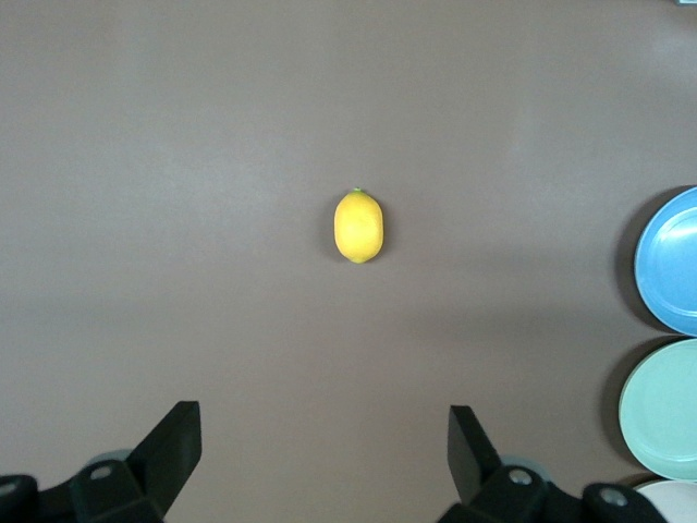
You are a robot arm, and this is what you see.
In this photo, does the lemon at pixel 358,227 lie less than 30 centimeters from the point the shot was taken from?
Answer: No.
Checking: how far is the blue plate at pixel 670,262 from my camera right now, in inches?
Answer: 21.4 inches.
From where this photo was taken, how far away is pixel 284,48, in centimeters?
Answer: 53.8 centimeters.
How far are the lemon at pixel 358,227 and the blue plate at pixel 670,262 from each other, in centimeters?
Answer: 40.9 centimeters.
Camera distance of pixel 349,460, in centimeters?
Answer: 59.8 centimeters.
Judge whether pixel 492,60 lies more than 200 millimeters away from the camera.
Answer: Yes.
